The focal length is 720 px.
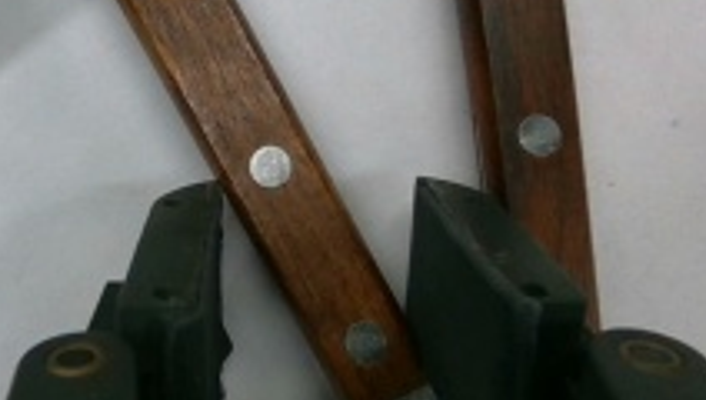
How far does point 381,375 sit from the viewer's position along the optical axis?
100mm

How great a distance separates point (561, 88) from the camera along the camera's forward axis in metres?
0.11

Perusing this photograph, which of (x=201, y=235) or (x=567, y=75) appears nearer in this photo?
(x=201, y=235)

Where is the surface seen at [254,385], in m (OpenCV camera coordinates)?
(-0.015, 0.027, 0.107)

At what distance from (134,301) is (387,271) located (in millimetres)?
51

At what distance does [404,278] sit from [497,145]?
0.94 inches

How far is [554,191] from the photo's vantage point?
0.11 meters

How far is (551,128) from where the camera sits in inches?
4.17

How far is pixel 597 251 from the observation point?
11.5 cm

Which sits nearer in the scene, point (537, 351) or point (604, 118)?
point (537, 351)

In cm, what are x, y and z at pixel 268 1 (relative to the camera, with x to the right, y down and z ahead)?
(-1.3, -3.1, 11.1)

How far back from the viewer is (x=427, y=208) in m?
0.09

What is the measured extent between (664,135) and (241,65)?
0.07 m

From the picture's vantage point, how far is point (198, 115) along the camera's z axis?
0.10 meters

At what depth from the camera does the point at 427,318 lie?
9.7 centimetres

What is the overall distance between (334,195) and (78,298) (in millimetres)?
42

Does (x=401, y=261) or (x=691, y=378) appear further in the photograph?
(x=401, y=261)

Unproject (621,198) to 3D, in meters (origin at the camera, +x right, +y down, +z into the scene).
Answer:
(0.040, 0.000, 0.116)

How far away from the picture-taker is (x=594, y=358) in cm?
6.9
